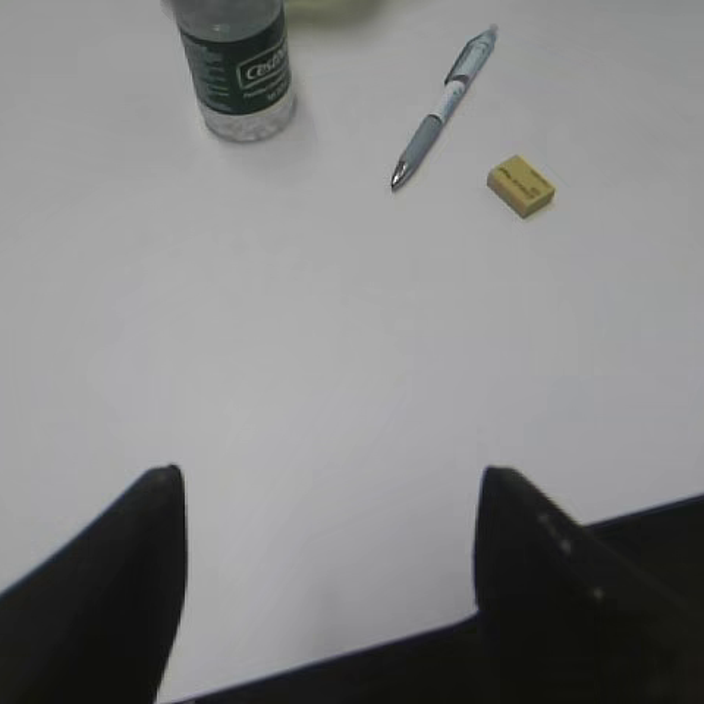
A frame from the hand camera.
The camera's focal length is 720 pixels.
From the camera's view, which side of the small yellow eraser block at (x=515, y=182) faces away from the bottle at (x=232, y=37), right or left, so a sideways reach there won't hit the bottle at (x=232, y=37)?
right
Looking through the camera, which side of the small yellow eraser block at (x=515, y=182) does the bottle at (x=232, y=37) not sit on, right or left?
right
